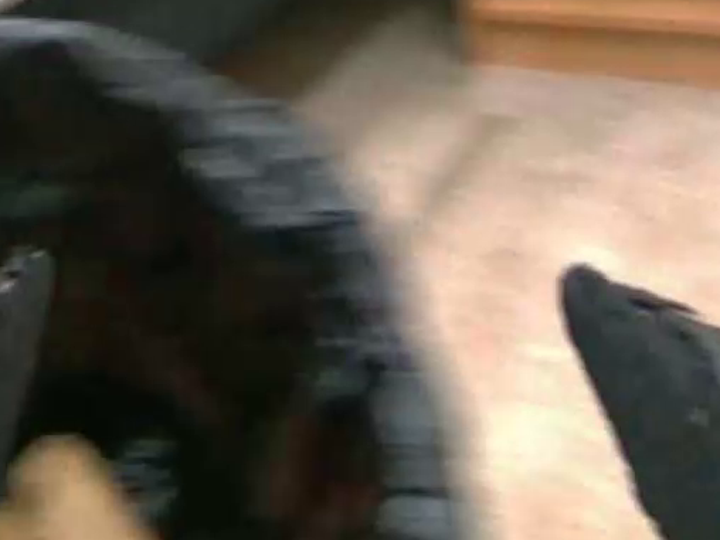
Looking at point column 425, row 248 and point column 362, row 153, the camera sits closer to point column 425, row 248.
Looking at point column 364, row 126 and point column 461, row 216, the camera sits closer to point column 461, row 216.
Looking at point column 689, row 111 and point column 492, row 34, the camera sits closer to point column 689, row 111.
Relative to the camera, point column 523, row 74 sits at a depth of 1022 millimeters.
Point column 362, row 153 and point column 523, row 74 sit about 255 millimeters from each other.
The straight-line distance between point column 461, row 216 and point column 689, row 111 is 305 millimeters.
